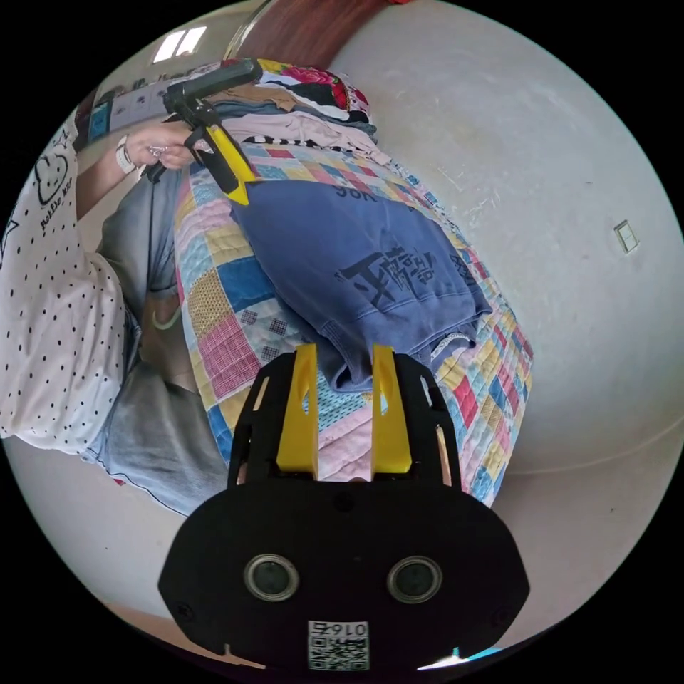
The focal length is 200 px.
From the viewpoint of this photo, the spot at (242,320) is 7.9 inches away.
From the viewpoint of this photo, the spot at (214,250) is 8.5 inches away.
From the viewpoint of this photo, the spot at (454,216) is 28.6 inches away.
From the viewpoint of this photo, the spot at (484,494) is 9.8 inches away.
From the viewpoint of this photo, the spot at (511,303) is 27.0 inches away.
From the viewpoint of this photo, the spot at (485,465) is 10.8 inches away.
